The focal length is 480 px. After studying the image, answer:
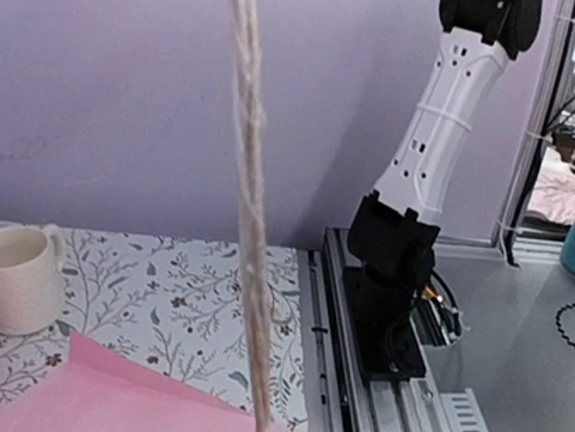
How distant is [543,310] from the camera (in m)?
0.59

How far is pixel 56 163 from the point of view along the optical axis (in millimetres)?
684

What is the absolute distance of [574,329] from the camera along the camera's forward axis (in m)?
0.55

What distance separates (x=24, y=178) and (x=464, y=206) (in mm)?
703

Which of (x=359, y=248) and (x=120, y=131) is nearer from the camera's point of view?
(x=359, y=248)

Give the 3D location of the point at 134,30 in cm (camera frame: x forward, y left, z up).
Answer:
(59.8, 21.0, 25.2)

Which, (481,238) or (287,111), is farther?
(481,238)

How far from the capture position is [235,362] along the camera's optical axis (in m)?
0.47

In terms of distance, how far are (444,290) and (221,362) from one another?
306 mm

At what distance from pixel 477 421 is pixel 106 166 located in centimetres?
60.1

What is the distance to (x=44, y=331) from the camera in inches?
18.28

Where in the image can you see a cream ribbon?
(248,249)

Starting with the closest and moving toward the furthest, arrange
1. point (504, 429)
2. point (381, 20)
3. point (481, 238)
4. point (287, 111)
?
point (504, 429)
point (381, 20)
point (287, 111)
point (481, 238)

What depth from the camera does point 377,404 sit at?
429 mm

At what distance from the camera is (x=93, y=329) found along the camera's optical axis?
47.9cm

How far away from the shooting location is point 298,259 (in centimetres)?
66.3

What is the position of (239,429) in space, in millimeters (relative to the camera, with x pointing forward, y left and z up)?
(388, 43, -185)

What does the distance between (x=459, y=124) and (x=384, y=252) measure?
14.3 cm
